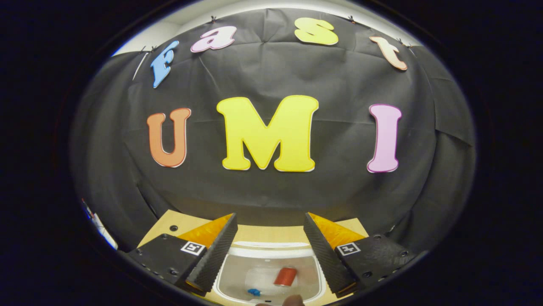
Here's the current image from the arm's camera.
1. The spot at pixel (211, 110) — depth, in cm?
44.4 cm from the camera.
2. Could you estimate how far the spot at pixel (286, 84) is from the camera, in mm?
The camera is 400 mm from the spot at pixel (286, 84).
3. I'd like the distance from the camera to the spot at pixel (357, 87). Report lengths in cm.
36.1 cm or so.
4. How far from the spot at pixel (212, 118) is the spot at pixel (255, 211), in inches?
I'd say 18.3 in.
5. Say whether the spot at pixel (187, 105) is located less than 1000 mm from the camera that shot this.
yes
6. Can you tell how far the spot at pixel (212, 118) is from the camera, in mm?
It's roughly 452 mm from the lens.
